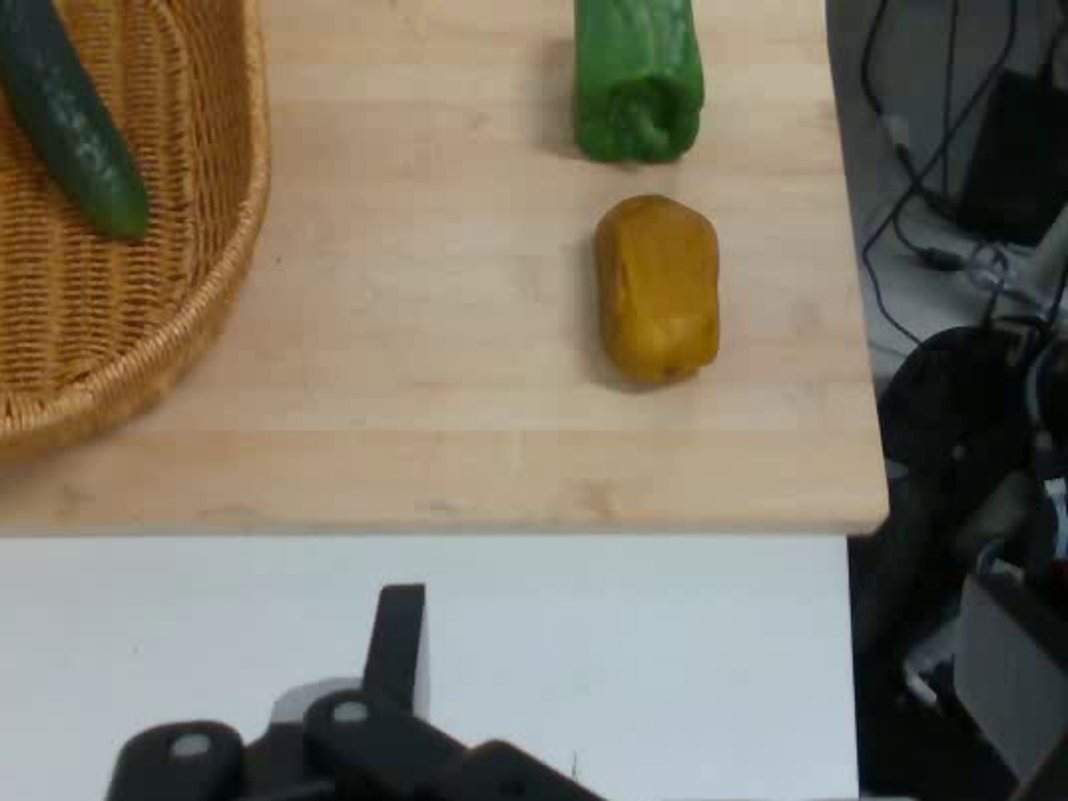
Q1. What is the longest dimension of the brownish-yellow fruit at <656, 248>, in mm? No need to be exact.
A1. About 86 millimeters

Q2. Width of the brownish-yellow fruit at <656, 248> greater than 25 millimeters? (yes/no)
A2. Yes

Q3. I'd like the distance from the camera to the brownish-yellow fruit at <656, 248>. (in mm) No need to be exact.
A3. About 539 millimeters

